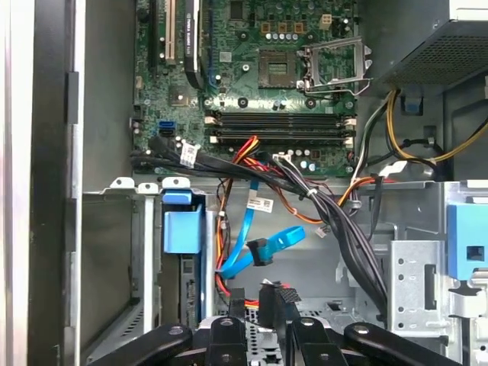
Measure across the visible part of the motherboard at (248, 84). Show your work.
Physical size ~ 23.6 cm
Endpoints: (135, 81), (353, 88)
Size in the image = sqrt((353 - 135)**2 + (88 - 81)**2) = 218 px
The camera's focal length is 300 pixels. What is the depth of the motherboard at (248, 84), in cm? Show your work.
Depth = focal length * physical size / size in the image = 300 * 23.6 / 218 = 32.5 cm
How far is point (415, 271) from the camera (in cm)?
18.7
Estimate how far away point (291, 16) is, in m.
0.335
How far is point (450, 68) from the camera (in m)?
0.269
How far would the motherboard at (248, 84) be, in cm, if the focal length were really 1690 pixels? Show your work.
Depth = focal length * physical size / size in the image = 1690 * 23.6 / 218 = 183.0 cm
